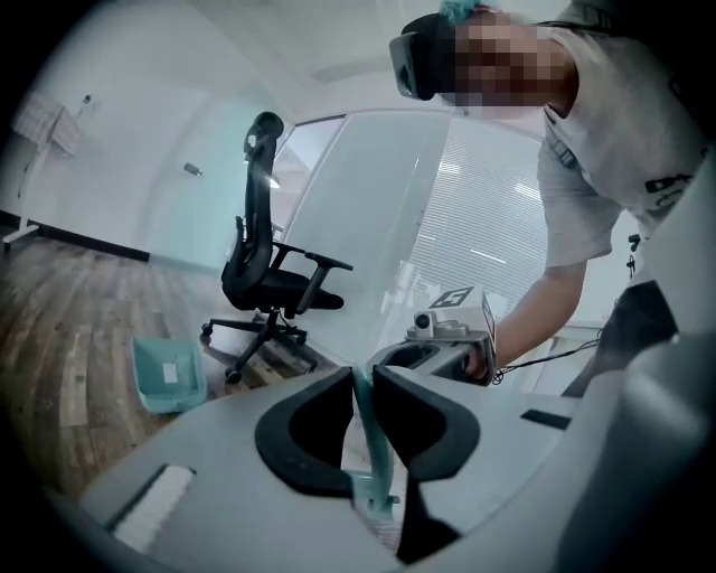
Input: Which sits further from the lens, point (347, 198) or point (238, 175)?
Output: point (238, 175)
Input: Tell me the distance from the camera to point (210, 210).
Output: about 141.4 centimetres
Input: Checking: how far is point (479, 217) from point (448, 143)?
Output: about 75.6 centimetres
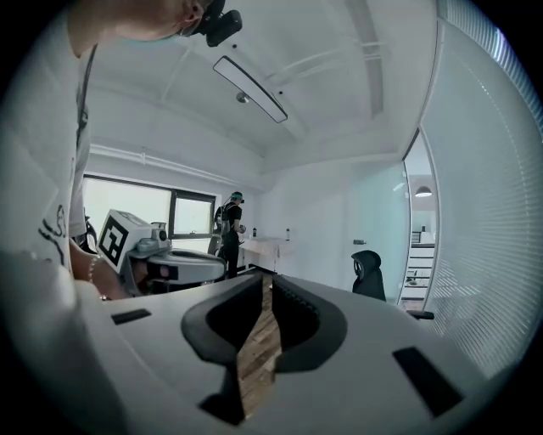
Input: Which sits further from the lens, point (250, 249) or point (364, 214)?
Output: point (250, 249)
Input: Tell me the distance from the camera to point (280, 197).
Output: about 289.9 centimetres
Input: Checking: how far is point (320, 160) from point (378, 277)?
Output: about 229.4 centimetres
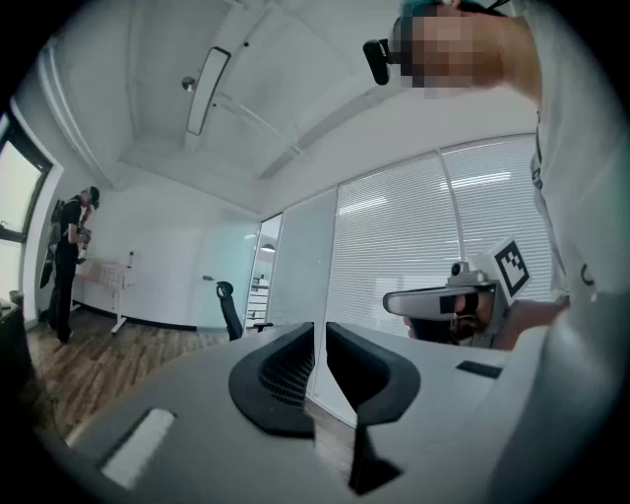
Input: Which sits further from the lens, point (199, 188) or point (386, 216)?
Output: point (199, 188)
Input: Tell me the distance from the camera to point (353, 279).
Output: about 127.3 centimetres
Input: Checking: how far is point (353, 279) from point (387, 257)?
Output: about 34.5 centimetres
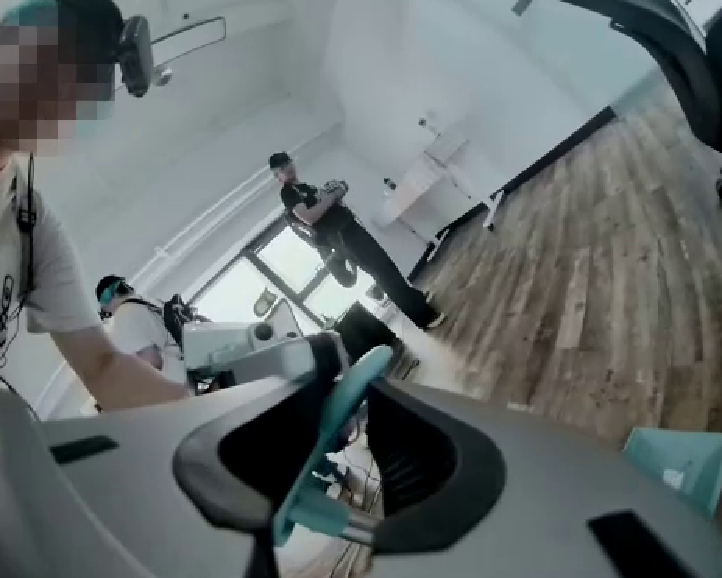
Input: Which sits further from the lens, point (180, 74) or point (453, 373)?
Output: point (180, 74)
Input: Tell me the distance from the camera to point (145, 183).
Output: about 195.7 centimetres
Input: Checking: how far is point (541, 140) from point (180, 74)?
Output: about 352.2 centimetres
